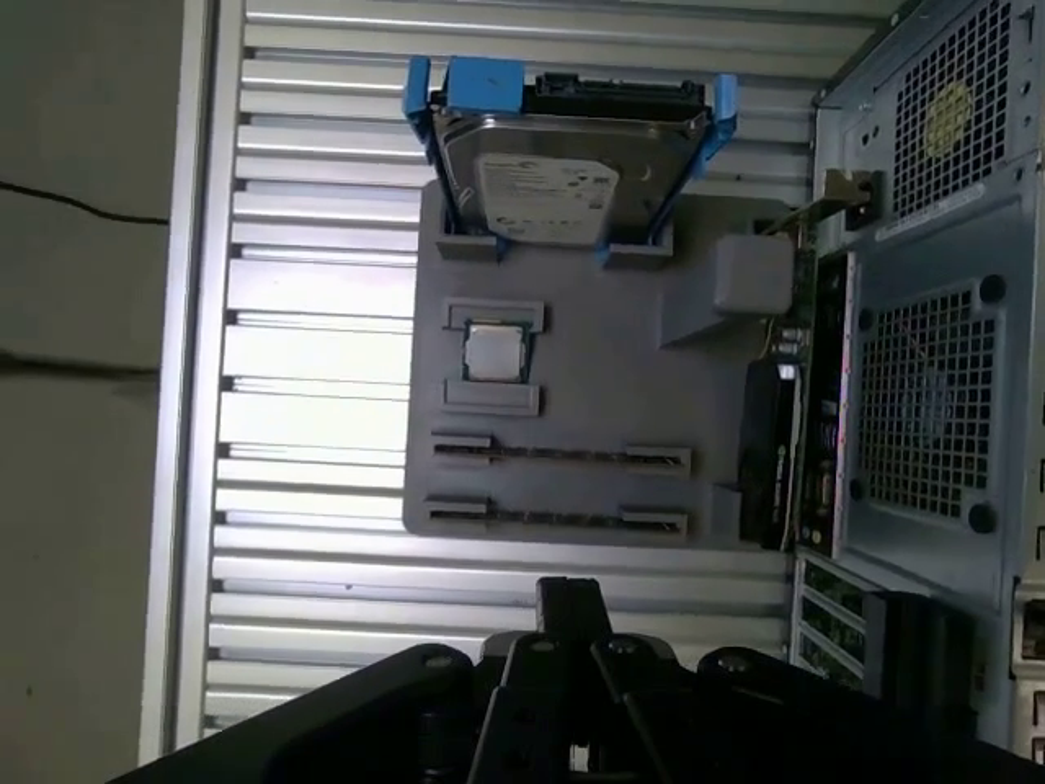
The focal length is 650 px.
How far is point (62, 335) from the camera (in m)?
1.16
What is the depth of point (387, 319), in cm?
38.0
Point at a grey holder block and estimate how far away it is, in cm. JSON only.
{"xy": [742, 285], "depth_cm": 23.7}
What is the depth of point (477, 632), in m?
0.38
